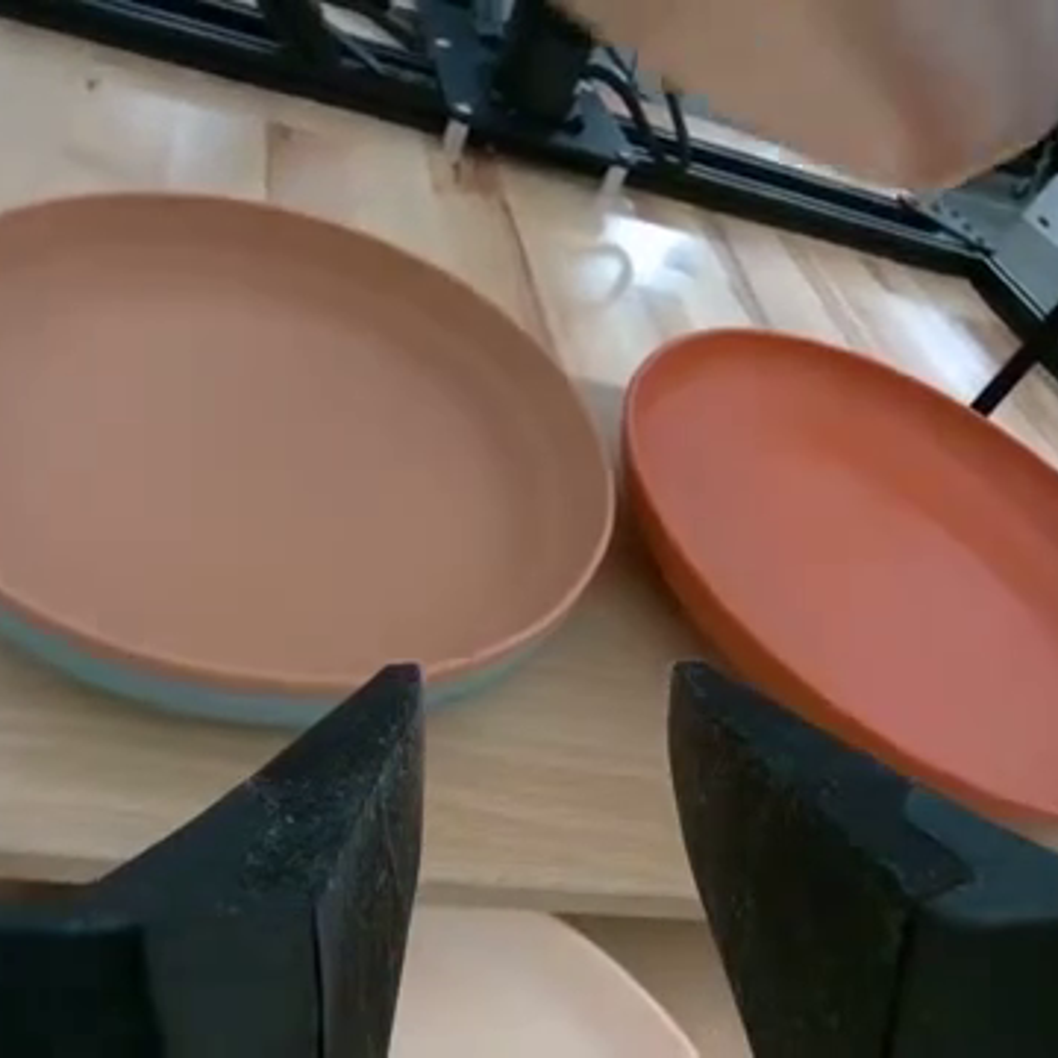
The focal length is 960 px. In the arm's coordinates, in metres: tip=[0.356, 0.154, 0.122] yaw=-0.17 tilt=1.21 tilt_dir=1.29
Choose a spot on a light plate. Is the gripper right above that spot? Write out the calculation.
Light plate: at (92, 653)
Spot straight below the gripper: (370, 1013)
Offset right in the image ~ -0.064 m
Offset up in the image ~ 0.050 m
Image right, in the arm's axes = (cos(yaw), sin(yaw)) = (cos(-0.17), sin(-0.17)) = (0.986, -0.169)
Image up, in the arm's axes = (-sin(yaw), cos(yaw)) = (0.169, 0.986)
Move = offset right * image right + offset up * image up = -0.064 * (0.986, -0.169) + 0.050 * (0.169, 0.986) = (-0.055, 0.060) m
Target = tip + move = (0.356, 0.154) + (-0.055, 0.060) = (0.301, 0.214) m
Distance to move = sqrt((-0.055)**2 + 0.060**2) = 0.081 m
Lined up (within 0.02 m)? 0.081 >= 0.02, so no
